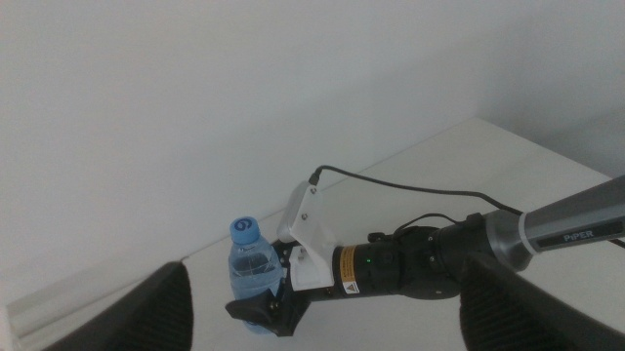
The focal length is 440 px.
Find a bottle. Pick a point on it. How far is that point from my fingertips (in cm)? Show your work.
Where the fingertips would meet: at (330, 284), depth ~ 11.9 cm
Bottle: at (255, 264), depth ~ 48.4 cm
Ahead = object depth - fingertip depth = 48.4 - 11.9 = 36.5 cm
Right of the fingertips ~ -7.1 cm
Down from the fingertips ~ 6.7 cm
Distance = sqrt(ahead**2 + right**2 + down**2) = sqrt(36.5**2 + (-7.1)**2 + 6.7**2) = 37.8 cm
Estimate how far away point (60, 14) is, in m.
0.45
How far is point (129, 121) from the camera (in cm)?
53.6
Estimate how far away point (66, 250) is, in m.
0.58
